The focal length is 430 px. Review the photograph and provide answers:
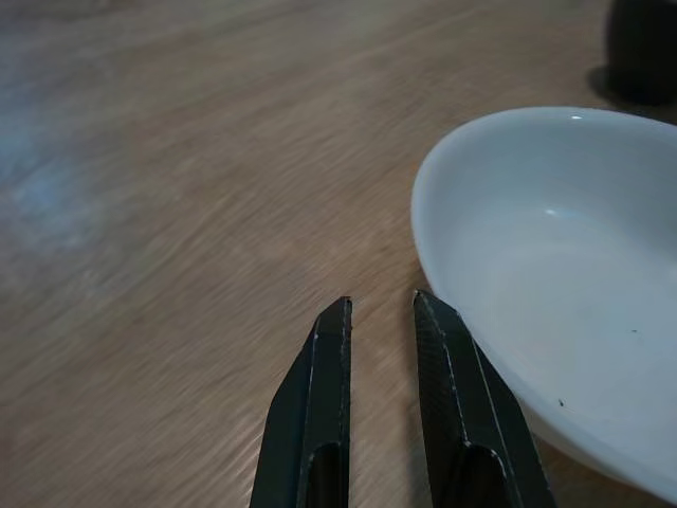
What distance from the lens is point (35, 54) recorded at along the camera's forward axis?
288 millimetres

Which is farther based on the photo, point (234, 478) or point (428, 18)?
point (428, 18)

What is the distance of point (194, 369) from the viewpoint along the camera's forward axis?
0.468 ft

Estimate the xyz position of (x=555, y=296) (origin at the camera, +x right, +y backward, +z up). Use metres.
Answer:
(0.076, -0.155, -0.017)

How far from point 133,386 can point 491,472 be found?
0.379 ft

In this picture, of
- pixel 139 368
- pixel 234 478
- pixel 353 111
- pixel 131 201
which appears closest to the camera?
pixel 234 478

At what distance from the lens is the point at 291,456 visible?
0.063 metres

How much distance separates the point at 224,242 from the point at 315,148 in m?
0.080

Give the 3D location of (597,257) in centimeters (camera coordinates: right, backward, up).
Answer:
(9.8, -16.8, -0.4)

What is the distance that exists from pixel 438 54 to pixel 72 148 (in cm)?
25.2

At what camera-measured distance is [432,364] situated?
0.086 metres

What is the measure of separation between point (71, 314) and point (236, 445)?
7.9 cm

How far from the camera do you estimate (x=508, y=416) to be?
0.070 m

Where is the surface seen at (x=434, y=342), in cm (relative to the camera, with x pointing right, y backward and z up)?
(1.8, -8.7, -1.9)

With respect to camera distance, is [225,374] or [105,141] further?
[105,141]

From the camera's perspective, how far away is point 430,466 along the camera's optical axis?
0.080 m

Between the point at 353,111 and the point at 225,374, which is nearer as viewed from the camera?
the point at 225,374

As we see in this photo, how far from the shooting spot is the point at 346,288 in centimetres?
17.0

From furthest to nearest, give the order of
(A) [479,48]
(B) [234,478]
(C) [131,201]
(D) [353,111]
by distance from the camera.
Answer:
1. (A) [479,48]
2. (D) [353,111]
3. (C) [131,201]
4. (B) [234,478]

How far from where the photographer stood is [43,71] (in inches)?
10.77

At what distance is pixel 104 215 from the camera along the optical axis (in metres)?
0.190

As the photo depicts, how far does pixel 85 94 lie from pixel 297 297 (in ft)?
0.651

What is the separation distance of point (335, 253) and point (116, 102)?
0.567 feet
